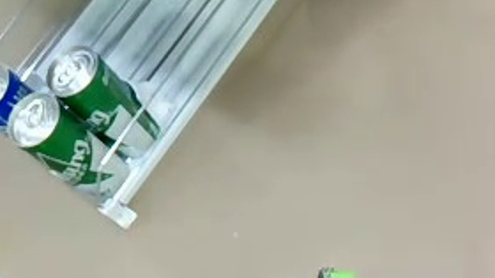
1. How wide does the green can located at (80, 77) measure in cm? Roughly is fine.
5 cm
